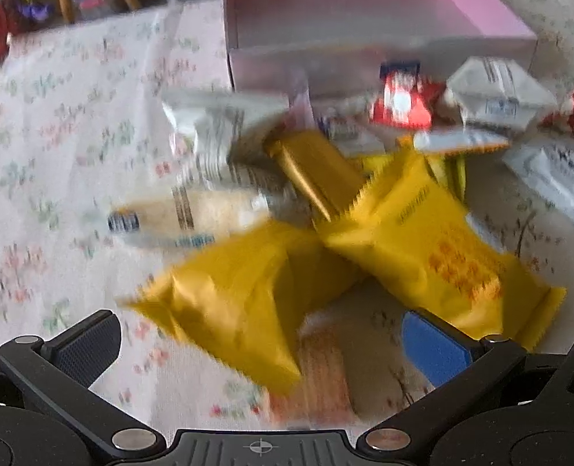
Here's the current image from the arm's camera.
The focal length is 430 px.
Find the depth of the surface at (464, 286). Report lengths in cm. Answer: 16.8
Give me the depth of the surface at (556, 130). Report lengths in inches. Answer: 11.1
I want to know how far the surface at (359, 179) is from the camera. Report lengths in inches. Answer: 9.0
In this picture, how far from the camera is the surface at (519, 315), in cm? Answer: 17.1
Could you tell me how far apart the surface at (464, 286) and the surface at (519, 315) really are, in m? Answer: 0.034
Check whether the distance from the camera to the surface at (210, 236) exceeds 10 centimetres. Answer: Yes
